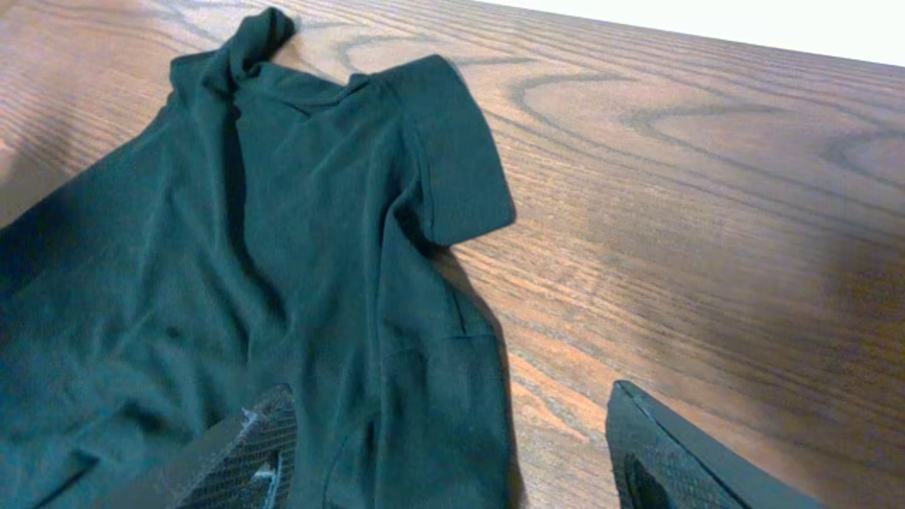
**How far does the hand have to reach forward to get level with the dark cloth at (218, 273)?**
roughly 27.6 cm

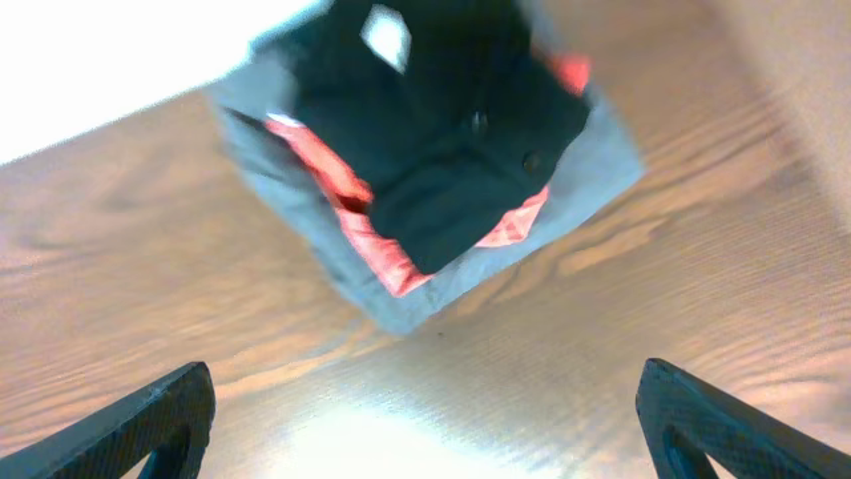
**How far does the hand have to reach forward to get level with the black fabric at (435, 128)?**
roughly 22.8 cm

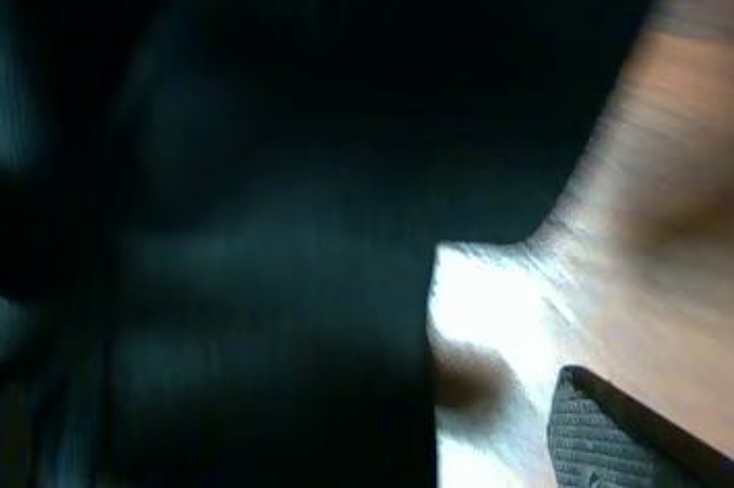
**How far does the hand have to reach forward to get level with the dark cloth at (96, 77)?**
roughly 5.2 cm

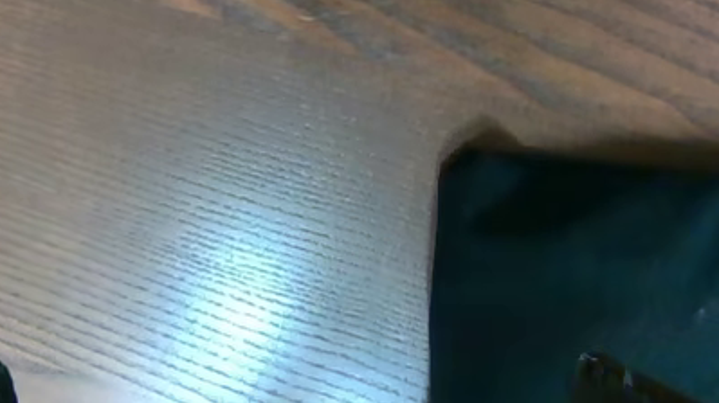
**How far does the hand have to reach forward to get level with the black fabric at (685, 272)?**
roughly 13.9 cm

